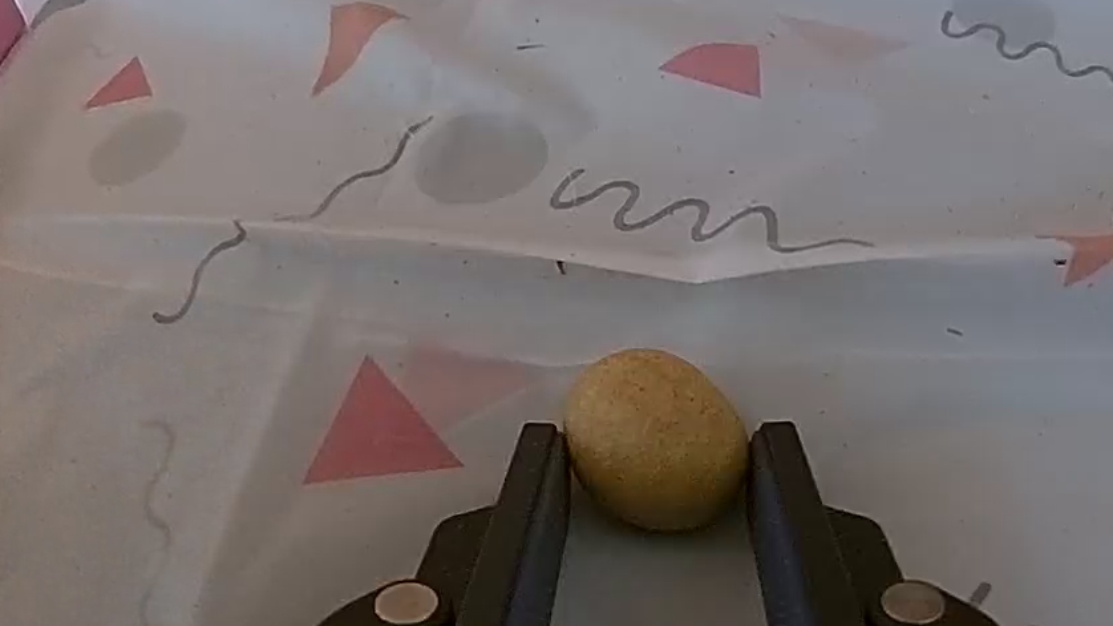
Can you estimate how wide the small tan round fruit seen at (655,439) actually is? 2.9 centimetres.
